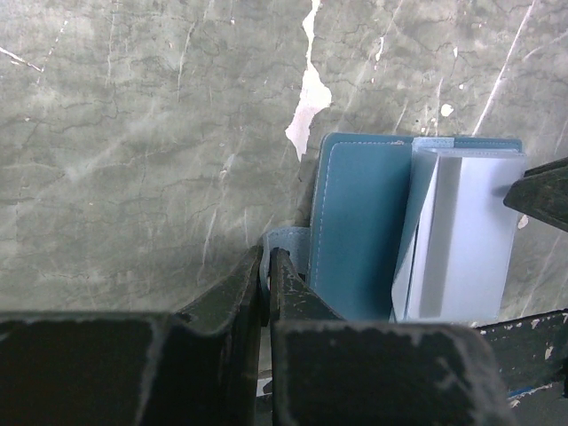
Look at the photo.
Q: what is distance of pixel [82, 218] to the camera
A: 12.2 cm.
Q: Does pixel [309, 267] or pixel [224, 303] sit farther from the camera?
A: Pixel [309, 267].
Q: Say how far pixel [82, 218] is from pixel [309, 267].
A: 9.6 cm.
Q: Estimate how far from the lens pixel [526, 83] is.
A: 20.3 cm.
